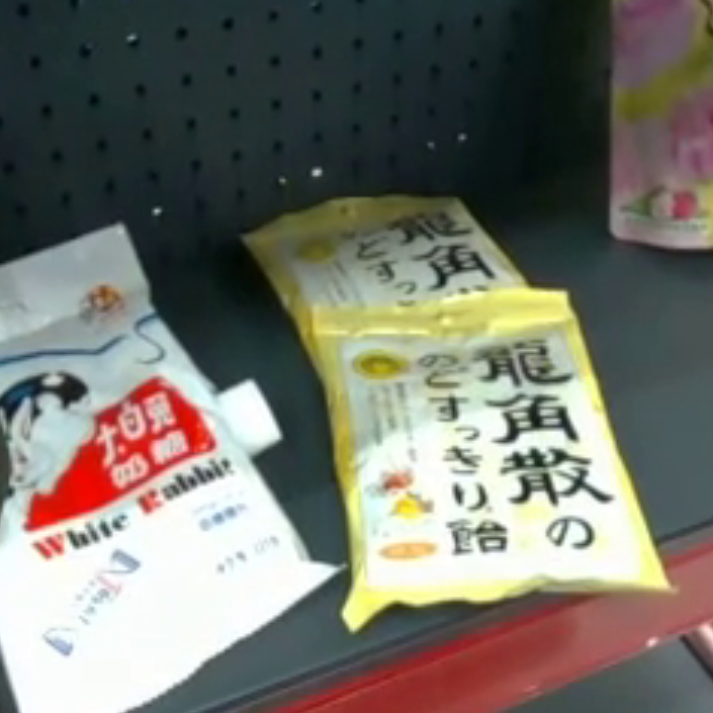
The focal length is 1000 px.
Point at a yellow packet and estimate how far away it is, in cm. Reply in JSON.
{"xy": [496, 517], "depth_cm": 41.7}
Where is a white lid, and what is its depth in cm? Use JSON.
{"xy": [241, 402], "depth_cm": 45.6}
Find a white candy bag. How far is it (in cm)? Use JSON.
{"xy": [147, 565], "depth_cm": 39.6}
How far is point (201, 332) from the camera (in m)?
0.53
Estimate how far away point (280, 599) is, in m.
0.41
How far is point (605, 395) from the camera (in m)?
0.50
